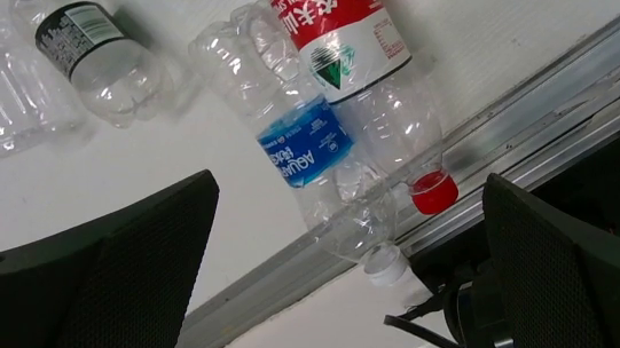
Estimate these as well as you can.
**How far away is the blue-labelled bottle located at (300, 147) from the hand's fingertips in centimeters? Return JSON.**
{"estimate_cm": 15.6}

**How far away along the pointing direction is the red-labelled bottle located at (332, 17) from the gripper fingertips in centimeters? Return JSON.**
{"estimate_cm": 13.3}

**Does the ray from the fingers go within 2cm of the red-labelled bottle located at (332, 17)? Return JSON.**
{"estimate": false}

